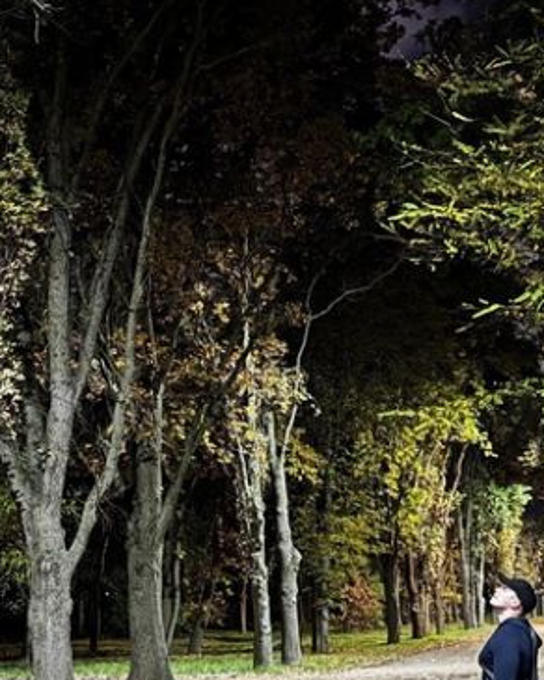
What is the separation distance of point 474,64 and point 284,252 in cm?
1324

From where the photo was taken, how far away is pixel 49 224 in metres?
18.0

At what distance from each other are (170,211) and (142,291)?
3.31m

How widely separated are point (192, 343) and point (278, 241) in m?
2.85

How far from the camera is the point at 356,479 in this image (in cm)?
3862

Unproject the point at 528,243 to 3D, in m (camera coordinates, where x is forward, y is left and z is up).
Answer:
(12.84, -2.77, 1.05)

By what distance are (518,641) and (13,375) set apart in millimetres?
10130

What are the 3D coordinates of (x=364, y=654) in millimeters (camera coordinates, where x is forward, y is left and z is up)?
(36546, -2841, -9752)

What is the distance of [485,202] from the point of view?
12.0m

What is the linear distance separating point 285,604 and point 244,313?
371 inches

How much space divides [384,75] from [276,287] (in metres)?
6.08

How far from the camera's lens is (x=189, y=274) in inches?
916

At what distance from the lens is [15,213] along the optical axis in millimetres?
16033

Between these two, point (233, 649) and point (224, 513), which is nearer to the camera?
point (224, 513)

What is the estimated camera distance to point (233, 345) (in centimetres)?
2497

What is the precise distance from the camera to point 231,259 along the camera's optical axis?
25151mm

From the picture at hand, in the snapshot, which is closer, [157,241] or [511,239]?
[511,239]

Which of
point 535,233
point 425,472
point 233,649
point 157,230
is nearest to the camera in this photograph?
point 535,233

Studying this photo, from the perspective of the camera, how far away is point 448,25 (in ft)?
71.3

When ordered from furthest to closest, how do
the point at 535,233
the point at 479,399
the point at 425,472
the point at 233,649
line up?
the point at 233,649 → the point at 425,472 → the point at 479,399 → the point at 535,233

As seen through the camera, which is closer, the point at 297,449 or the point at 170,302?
the point at 170,302

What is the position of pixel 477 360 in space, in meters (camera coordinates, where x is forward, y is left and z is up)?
(33.04, -5.73, -0.57)

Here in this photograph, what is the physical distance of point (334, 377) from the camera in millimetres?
35786
